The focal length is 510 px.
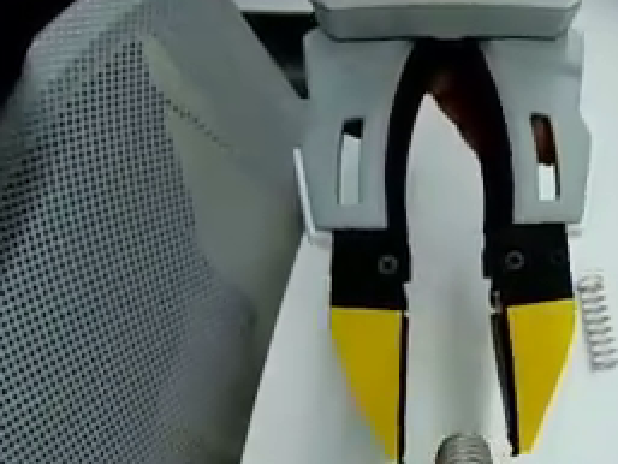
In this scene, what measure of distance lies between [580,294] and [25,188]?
28.4 cm

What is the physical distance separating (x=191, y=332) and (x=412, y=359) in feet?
0.41

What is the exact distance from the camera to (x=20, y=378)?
192mm

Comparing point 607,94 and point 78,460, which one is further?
point 607,94

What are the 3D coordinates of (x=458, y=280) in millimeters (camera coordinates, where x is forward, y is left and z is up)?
(272, -82, -26)

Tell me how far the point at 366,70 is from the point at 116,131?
0.14 m

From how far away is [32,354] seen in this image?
0.20 m

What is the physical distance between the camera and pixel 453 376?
24.6cm

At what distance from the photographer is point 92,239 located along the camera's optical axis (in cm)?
22.7

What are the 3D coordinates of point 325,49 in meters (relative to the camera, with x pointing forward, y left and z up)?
(0.147, -0.003, 0.055)

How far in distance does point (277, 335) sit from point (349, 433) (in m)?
0.07

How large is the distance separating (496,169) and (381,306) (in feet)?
0.17

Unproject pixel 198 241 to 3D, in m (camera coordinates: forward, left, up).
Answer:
(0.288, 0.064, -0.005)

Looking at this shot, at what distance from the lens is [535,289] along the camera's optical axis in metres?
0.13

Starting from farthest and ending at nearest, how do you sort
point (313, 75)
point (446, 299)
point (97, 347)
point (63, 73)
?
point (446, 299)
point (97, 347)
point (63, 73)
point (313, 75)

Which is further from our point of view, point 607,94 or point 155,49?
point 607,94

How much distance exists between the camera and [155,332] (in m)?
0.26

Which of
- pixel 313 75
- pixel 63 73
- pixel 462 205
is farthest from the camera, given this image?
pixel 462 205

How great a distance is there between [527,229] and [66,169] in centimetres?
19.2

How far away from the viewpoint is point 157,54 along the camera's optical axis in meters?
0.24

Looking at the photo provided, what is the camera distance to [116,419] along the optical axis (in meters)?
0.24

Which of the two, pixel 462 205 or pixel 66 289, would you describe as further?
pixel 462 205

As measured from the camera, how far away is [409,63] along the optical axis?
5.67 inches
